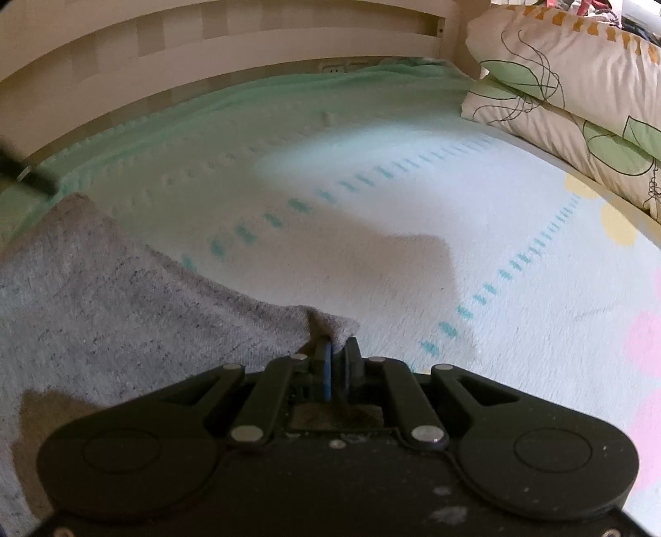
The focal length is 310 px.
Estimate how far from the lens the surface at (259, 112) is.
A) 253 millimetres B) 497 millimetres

B

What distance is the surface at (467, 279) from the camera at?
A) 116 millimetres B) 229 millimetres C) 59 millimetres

B

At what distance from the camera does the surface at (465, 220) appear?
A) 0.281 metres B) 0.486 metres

A

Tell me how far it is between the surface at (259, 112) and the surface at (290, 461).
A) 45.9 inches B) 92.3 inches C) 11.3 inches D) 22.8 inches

D

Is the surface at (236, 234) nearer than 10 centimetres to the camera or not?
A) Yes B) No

B

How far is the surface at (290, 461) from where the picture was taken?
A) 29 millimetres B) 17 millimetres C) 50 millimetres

C

